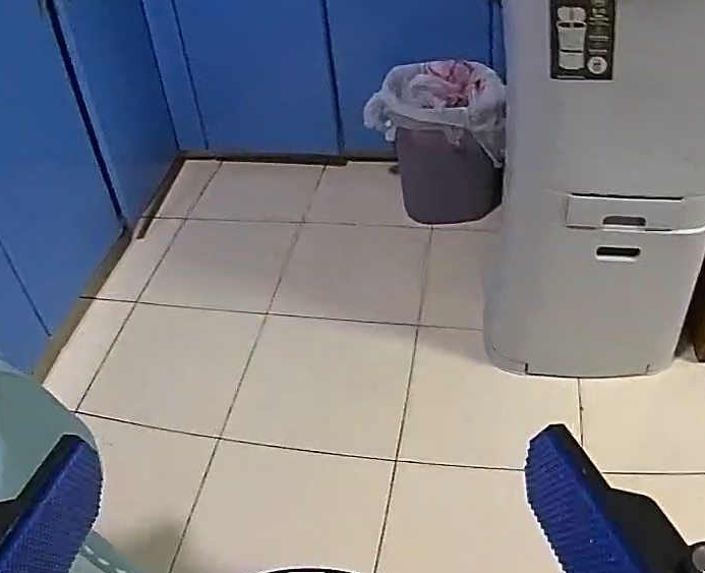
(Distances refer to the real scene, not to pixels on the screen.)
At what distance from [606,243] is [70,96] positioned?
1.044m

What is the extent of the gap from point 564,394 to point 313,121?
91.5 cm

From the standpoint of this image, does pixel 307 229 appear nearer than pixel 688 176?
No

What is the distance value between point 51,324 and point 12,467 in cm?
95.0

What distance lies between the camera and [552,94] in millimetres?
720

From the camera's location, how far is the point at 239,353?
45.61 inches

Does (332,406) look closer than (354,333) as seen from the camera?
Yes

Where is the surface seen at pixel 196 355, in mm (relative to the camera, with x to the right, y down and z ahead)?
(-295, 133, 1162)

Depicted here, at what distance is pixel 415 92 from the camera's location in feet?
4.136

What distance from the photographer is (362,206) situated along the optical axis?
1.472 meters

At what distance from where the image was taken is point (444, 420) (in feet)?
3.320

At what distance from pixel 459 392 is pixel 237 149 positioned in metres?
0.943

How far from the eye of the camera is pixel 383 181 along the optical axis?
1.538 metres

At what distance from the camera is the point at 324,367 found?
112.0 cm

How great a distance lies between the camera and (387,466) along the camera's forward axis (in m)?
0.957

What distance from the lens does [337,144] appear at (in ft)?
5.143

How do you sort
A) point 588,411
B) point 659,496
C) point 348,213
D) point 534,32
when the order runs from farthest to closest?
1. point 348,213
2. point 588,411
3. point 659,496
4. point 534,32

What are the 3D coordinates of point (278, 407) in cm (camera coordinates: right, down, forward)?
(-12.6, 20.9, 105.8)

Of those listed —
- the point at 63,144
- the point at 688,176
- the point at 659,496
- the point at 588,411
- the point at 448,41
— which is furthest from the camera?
the point at 448,41

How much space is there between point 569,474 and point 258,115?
5.090ft

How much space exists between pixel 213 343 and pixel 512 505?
632 millimetres

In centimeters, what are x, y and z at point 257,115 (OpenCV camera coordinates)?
(-24.0, -43.9, 155.3)

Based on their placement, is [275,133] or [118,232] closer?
[118,232]
